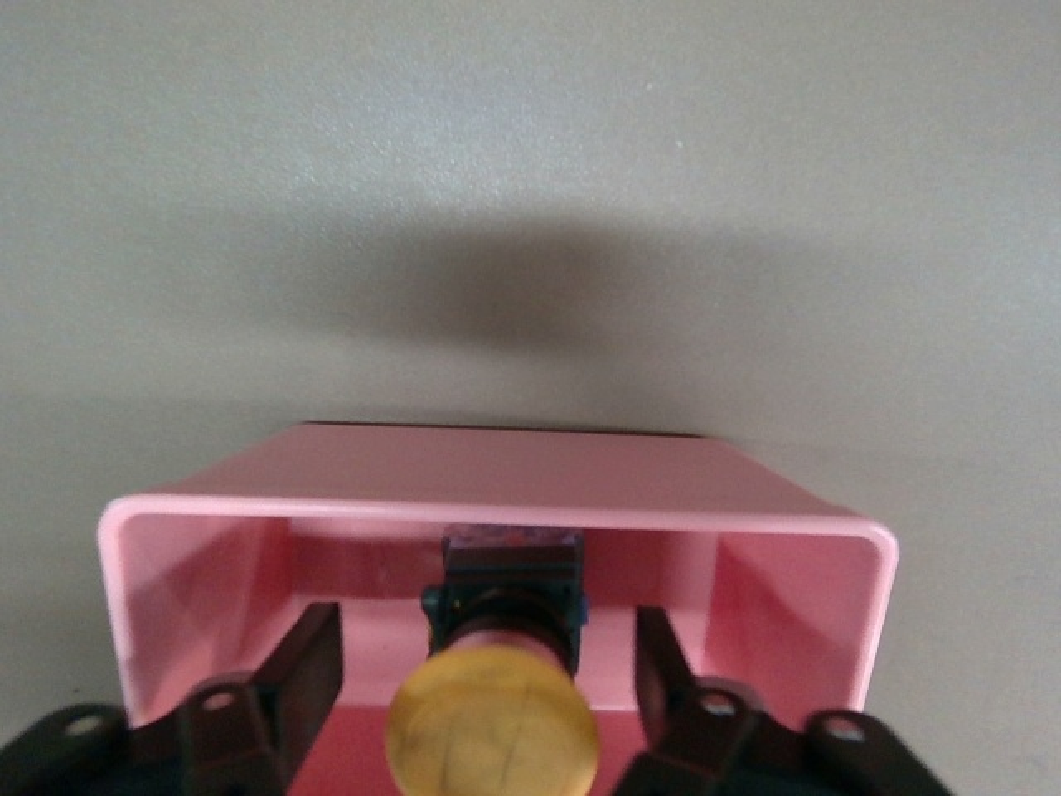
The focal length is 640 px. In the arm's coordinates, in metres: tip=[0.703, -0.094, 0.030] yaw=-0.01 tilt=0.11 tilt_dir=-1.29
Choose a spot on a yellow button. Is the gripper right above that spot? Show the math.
Yellow button: at (488, 720)
Going straight down, the gripper lands at: (494, 570)
Error right in the image ≈ 0.001 m
Error up in the image ≈ 0.017 m (measured parallel to the ground, though from here the point appears below the landing spot)
Image right, in the arm's axes = (cos(yaw), sin(yaw)) = (cos(-0.01), sin(-0.01)) = (1.000, -0.010)
Image up, in the arm's axes = (-sin(yaw), cos(yaw)) = (0.010, 1.000)
Move = error right × image right + error up × image up = 0.001 × (1.000, -0.010) + 0.017 × (0.010, 1.000) = (0.001, 0.017) m
Target = tip + move = (0.703, -0.094) + (0.001, 0.017) = (0.704, -0.077) m
Length of the move = √(0.001² + 0.017²) = 0.017 m
Lined up (within 0.02 m)? 0.017 < 0.02, so yes
